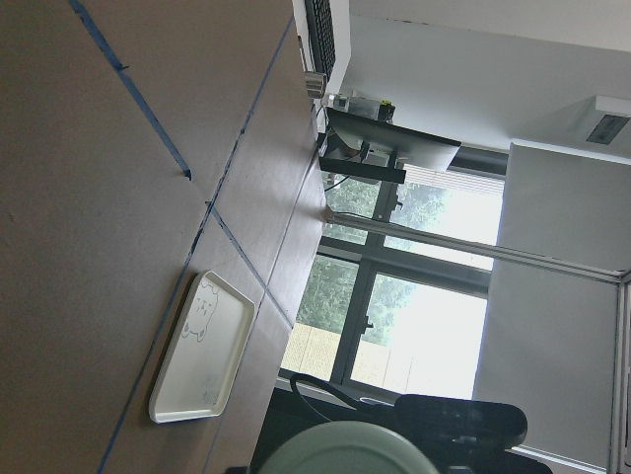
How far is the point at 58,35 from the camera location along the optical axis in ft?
1.141

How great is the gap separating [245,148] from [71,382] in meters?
0.429

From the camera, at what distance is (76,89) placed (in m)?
0.376

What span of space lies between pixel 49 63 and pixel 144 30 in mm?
125

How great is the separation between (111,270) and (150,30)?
24.4cm

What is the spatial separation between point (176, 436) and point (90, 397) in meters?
0.285

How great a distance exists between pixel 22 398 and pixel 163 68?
342 mm

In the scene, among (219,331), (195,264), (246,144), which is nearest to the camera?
(195,264)

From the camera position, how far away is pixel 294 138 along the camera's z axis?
99.0 cm

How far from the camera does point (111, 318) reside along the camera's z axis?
493mm

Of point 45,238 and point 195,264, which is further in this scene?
point 195,264

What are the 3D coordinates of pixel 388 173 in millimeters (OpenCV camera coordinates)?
(207, -188, 1300)

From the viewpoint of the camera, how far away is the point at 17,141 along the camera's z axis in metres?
0.333

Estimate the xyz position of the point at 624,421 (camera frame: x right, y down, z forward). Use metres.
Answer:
(0.803, 0.471, 1.185)

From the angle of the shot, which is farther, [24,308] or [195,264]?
[195,264]

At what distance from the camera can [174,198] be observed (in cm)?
56.3

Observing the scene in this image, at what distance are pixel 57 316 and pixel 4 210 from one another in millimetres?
119

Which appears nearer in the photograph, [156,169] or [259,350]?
[156,169]

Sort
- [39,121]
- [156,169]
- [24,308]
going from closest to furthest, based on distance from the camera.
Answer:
[39,121] < [24,308] < [156,169]

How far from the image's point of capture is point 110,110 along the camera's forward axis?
1.383 feet

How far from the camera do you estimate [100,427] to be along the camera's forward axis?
515mm

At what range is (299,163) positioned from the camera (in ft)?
3.530

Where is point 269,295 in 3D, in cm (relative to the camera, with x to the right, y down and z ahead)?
(-10.9, 13.1, 107.8)
